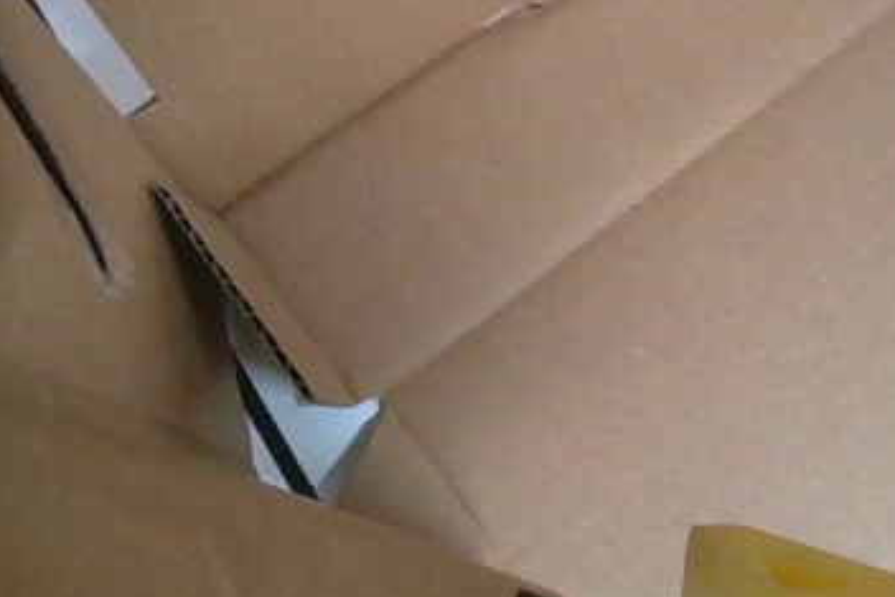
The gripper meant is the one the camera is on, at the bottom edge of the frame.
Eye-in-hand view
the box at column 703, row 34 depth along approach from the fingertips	14.6 centimeters
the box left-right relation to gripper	right
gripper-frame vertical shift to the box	up 0.8 centimeters
